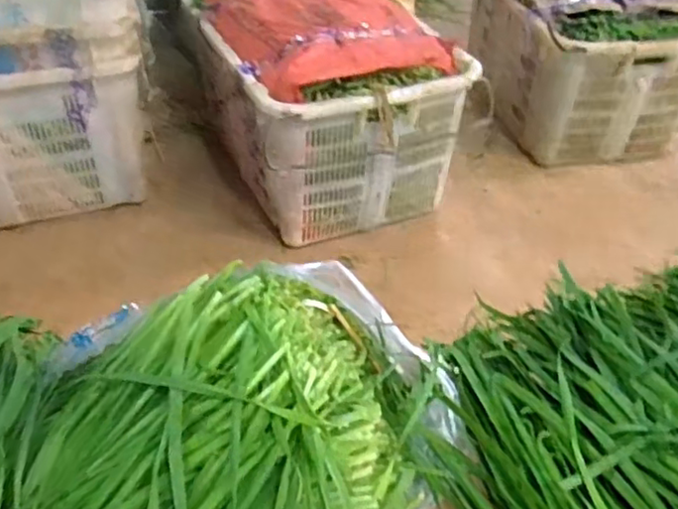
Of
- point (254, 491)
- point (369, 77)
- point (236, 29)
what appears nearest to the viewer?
point (254, 491)

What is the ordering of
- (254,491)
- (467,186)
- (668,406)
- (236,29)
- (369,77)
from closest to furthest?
1. (254,491)
2. (668,406)
3. (369,77)
4. (236,29)
5. (467,186)

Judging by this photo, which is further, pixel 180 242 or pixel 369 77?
pixel 180 242

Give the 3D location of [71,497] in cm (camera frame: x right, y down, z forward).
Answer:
(-20.7, 18.8, 51.1)

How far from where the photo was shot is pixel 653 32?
136.8 cm

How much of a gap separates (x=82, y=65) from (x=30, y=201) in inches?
12.87

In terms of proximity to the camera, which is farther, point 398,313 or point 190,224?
point 190,224

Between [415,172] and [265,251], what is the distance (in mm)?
348

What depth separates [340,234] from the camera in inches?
53.53

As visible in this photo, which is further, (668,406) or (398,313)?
(398,313)

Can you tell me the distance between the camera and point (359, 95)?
113.6cm

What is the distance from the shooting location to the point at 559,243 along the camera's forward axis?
4.593ft

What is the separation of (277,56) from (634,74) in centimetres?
78.9

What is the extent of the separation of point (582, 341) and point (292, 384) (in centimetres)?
33.8

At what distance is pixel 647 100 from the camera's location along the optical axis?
1465mm

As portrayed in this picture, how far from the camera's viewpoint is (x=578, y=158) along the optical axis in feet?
5.084

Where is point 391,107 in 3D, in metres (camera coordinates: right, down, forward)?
(0.093, -0.262, 1.160)

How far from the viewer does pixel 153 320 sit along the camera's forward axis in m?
0.587

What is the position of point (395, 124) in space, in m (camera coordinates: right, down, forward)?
(0.106, -0.242, 1.210)

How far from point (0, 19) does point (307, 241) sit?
66.8 centimetres

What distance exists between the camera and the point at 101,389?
0.564m

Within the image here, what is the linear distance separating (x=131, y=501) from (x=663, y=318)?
525 mm

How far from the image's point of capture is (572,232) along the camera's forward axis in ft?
4.640
